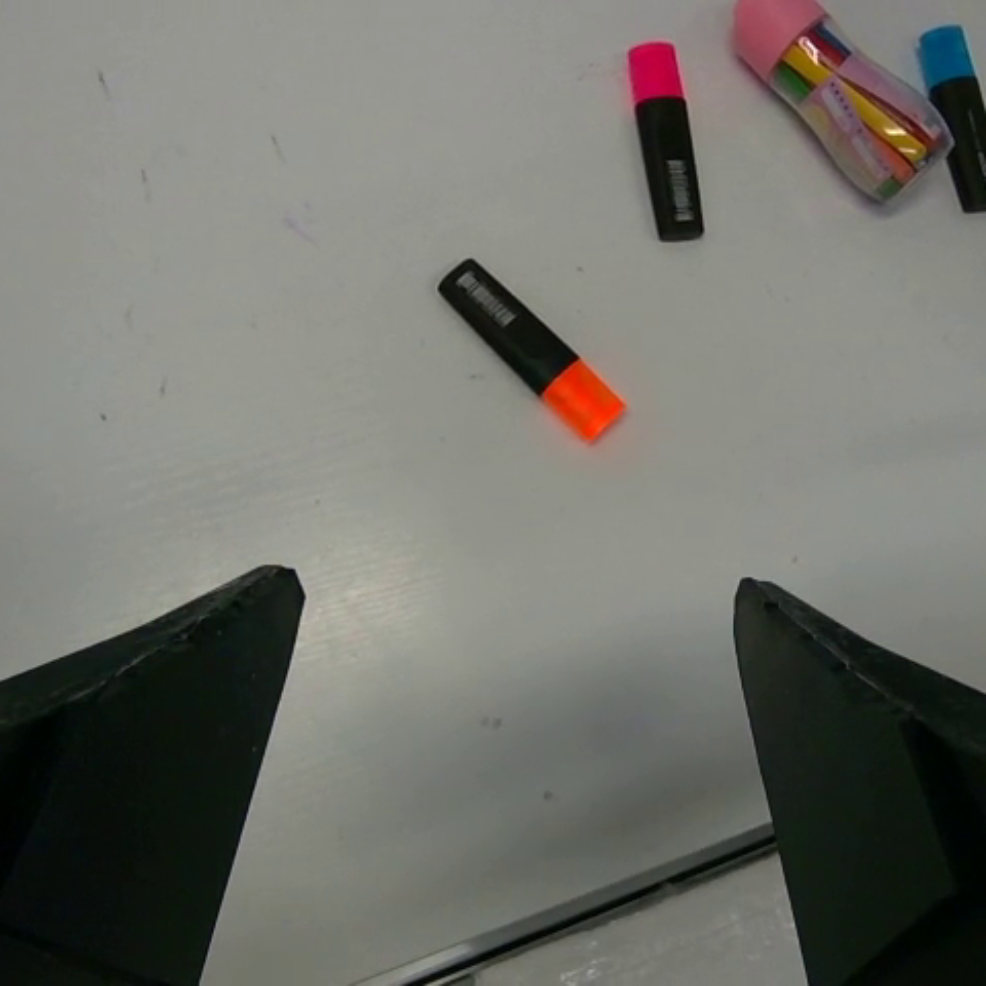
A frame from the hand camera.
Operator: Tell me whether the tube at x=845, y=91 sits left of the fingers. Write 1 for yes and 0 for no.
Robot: 0
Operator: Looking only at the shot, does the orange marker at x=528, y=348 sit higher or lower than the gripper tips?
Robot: higher
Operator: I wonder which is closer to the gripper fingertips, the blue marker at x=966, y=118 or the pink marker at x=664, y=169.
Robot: the pink marker
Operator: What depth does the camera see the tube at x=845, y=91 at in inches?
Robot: about 15.6 inches
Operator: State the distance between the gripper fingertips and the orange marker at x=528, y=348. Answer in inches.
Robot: about 9.5 inches
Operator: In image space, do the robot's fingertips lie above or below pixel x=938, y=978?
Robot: above
